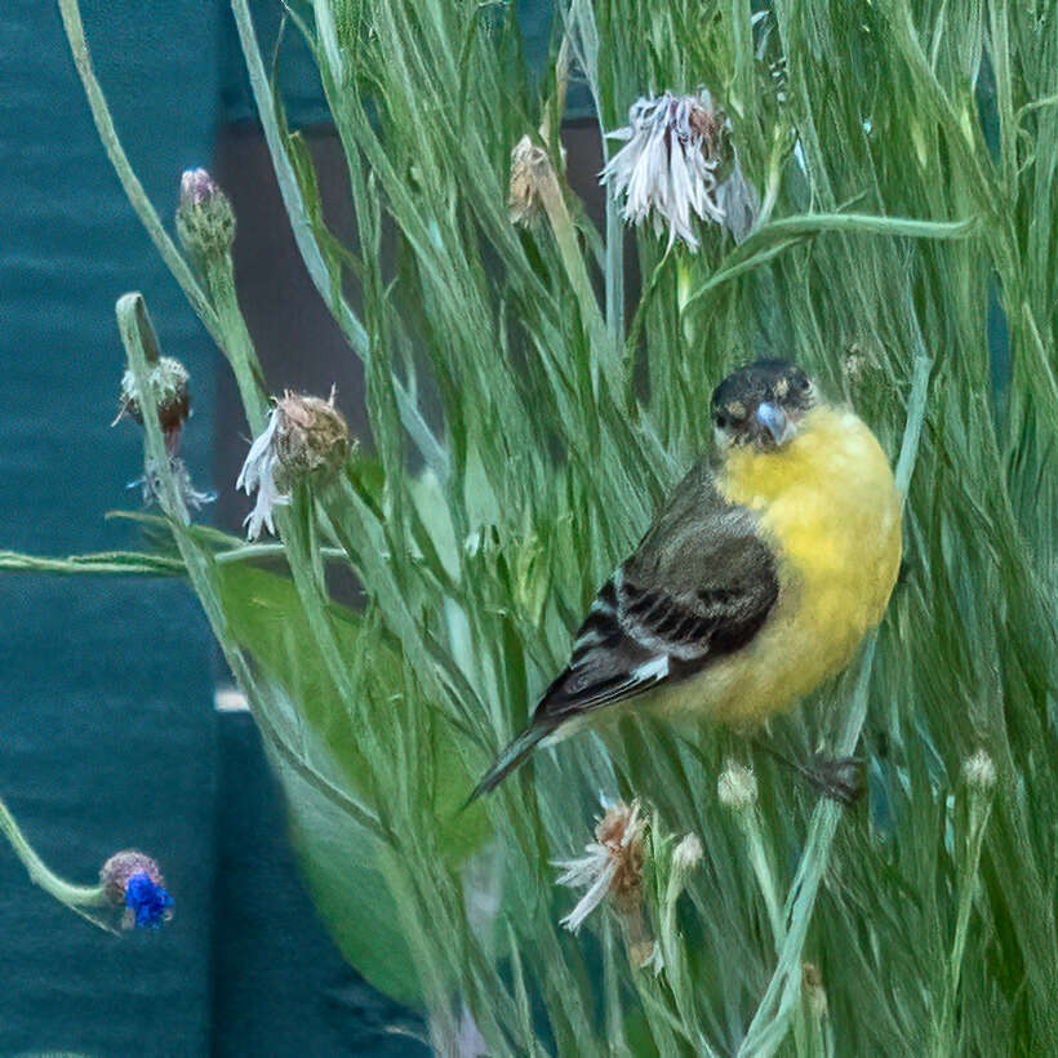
How wide is the brown withered bloom at [614, 878], for grasping purposes, in metres?
approx. 0.014 metres
For this image, determine the depth of the brown withered bloom at [614, 878]. Measure in metres.
approx. 0.427 metres
Using depth, how far is the lesser goldfinch at [738, 570] from the brown withered bloom at [614, 878], in metres?
approx. 0.063 metres
Please tell me how long the brown withered bloom at [614, 878] is. Measure in metres.
approx. 0.025 metres
From the camera, how far is the lesser goldfinch, in metres?
approx. 0.464 metres
